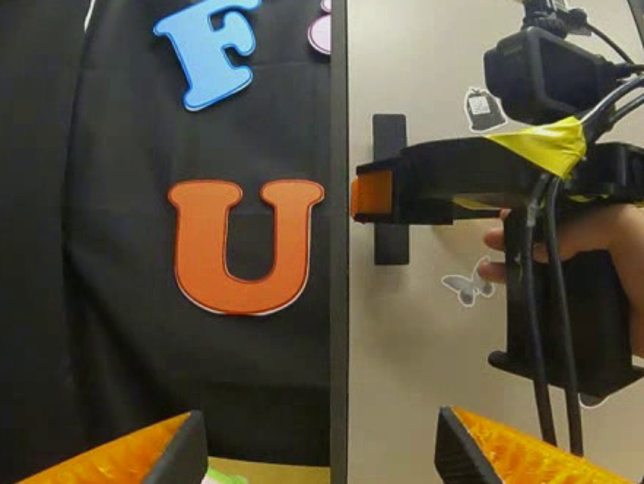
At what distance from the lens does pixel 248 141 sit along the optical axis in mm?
880

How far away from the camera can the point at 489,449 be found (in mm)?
121

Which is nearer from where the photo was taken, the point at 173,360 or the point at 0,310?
the point at 0,310

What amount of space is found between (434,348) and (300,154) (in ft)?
1.90

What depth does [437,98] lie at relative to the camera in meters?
0.39

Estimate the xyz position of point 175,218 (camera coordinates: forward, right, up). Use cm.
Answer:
(87.9, -28.5, 4.9)

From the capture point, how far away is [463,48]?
38.9 cm

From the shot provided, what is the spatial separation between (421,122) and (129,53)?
2.658 feet

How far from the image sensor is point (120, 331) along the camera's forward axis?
0.88 metres

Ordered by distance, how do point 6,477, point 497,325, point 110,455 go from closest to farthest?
point 110,455 → point 497,325 → point 6,477

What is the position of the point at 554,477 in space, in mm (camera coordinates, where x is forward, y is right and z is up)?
(97, 60, -71)

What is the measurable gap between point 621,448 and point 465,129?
39.6cm

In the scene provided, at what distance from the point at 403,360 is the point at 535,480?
11.66 inches

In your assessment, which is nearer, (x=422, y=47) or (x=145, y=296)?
(x=422, y=47)

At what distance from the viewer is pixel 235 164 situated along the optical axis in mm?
877

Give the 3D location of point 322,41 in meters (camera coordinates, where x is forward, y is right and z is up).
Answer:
(0.878, -0.002, 0.464)

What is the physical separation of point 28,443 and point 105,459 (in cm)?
91.4

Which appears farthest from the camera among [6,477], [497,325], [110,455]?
[6,477]

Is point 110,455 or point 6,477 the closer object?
point 110,455

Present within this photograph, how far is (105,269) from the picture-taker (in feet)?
2.85

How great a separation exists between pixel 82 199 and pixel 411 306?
0.76 metres

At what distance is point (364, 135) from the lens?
39.5 cm

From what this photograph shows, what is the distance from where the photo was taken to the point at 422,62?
1.287 feet
